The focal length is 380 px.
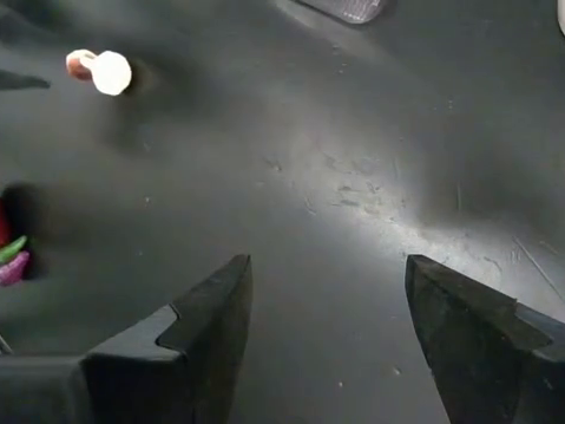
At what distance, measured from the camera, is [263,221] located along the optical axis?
0.30 meters

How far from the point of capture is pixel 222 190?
12.39 inches

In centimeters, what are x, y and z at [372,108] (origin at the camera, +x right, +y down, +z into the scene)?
(5.9, -6.7, 24.6)

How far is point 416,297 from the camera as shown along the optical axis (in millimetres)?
98

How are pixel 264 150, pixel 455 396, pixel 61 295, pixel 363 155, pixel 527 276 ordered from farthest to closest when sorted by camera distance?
pixel 61 295 > pixel 264 150 > pixel 363 155 > pixel 527 276 > pixel 455 396

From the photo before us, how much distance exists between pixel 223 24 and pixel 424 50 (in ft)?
0.52

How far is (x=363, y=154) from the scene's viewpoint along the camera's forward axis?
0.25 metres

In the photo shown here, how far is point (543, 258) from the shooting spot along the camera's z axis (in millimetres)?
205

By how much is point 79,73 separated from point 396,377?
37.3 cm

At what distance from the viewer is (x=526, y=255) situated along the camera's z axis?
20.9 cm

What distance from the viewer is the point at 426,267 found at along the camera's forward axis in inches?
3.70

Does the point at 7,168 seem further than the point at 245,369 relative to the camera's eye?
Yes

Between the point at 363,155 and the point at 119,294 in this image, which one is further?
the point at 119,294

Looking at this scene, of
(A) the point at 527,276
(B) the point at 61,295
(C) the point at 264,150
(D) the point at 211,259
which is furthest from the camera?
(B) the point at 61,295

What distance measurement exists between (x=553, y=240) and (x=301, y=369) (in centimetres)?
19.2

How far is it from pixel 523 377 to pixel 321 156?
0.22m

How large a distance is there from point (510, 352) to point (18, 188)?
54.5 cm

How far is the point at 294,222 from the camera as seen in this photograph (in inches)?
11.14

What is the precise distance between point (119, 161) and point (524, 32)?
340mm

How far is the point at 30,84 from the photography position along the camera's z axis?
442 mm

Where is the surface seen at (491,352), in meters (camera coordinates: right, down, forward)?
(0.038, 0.026, 0.067)

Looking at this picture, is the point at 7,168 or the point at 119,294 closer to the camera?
the point at 119,294

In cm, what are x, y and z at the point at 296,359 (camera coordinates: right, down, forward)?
(1.1, 11.2, 29.3)
